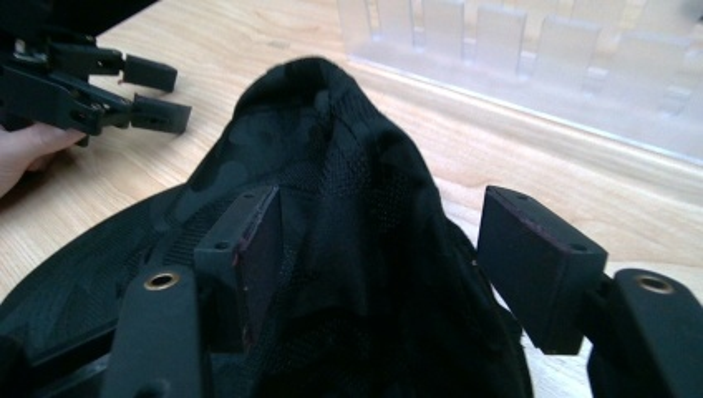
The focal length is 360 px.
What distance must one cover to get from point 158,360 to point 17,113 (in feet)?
0.861

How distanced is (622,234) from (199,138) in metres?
0.289

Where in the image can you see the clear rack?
(533, 50)

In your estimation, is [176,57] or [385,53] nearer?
[385,53]

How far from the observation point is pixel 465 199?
0.215 meters

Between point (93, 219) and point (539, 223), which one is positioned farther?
point (93, 219)

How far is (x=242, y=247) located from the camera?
0.236ft

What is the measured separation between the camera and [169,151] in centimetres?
28.4

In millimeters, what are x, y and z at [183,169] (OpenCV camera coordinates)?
(-125, -21, 268)

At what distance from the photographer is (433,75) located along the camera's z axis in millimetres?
276

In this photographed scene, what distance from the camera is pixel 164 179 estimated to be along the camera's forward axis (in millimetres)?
265

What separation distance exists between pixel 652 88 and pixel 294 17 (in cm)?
32.4

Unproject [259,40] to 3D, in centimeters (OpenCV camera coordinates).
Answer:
(-9.3, -16.1, 36.5)

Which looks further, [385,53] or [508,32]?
[385,53]

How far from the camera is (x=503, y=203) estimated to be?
91 mm

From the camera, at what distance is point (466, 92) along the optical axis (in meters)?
0.267

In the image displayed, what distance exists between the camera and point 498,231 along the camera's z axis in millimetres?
93

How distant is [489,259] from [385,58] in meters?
0.238
